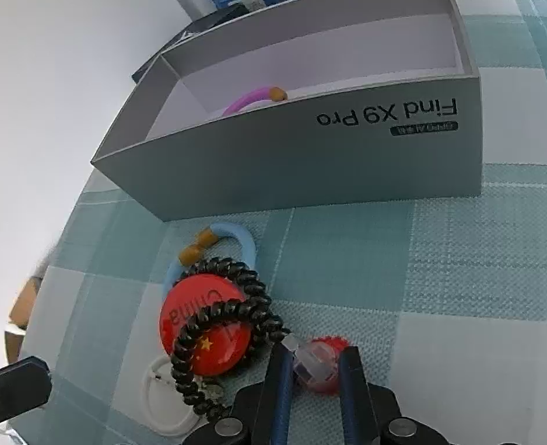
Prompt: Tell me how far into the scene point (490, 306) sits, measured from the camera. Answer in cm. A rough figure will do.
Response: ~11 centimeters.

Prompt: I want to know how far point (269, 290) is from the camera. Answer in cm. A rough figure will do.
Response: ~16 centimeters.

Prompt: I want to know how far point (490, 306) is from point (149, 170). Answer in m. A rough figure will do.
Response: ~0.16 meters.

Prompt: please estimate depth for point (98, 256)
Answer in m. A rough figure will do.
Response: ~0.24 meters.

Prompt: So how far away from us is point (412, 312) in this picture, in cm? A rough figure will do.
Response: ~12 centimeters.

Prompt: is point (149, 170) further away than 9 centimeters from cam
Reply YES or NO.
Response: YES.

